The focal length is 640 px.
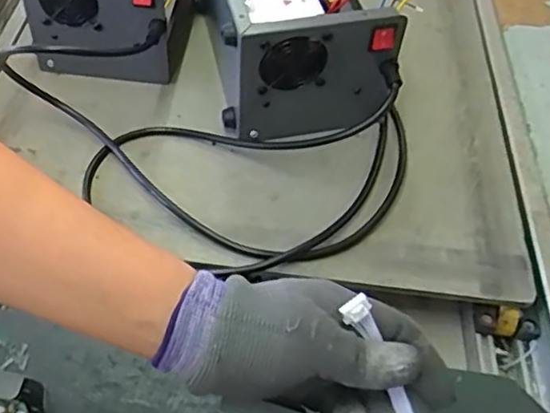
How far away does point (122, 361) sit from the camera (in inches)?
21.35

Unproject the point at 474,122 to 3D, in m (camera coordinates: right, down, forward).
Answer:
(0.221, -0.097, 0.748)

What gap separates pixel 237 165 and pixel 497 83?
0.33m

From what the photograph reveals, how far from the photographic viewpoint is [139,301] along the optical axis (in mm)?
338

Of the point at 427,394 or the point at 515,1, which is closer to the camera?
the point at 427,394

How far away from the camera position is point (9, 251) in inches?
12.64

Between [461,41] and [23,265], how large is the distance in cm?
65.5

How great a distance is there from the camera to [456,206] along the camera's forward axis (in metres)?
0.68

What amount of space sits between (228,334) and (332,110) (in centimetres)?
40.6

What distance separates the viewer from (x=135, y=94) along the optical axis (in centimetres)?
74.9

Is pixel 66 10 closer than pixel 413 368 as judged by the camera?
No

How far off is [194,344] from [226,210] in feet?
1.06

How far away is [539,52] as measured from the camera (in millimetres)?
826

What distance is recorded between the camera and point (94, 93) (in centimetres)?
73.4

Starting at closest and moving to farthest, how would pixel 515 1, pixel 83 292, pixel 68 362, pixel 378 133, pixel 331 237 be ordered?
pixel 83 292 → pixel 68 362 → pixel 331 237 → pixel 378 133 → pixel 515 1

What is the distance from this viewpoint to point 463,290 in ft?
2.06

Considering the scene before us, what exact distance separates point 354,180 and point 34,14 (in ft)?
1.31

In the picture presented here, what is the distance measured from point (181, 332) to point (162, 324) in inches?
0.42

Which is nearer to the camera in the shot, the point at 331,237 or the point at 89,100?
the point at 331,237

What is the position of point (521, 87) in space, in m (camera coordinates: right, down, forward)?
(0.289, -0.144, 0.790)

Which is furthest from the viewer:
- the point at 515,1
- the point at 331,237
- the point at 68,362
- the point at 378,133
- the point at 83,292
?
the point at 515,1

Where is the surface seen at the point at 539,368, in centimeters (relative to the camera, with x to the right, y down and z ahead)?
(23.4, 14.2, 63.0)

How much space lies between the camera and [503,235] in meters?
0.66
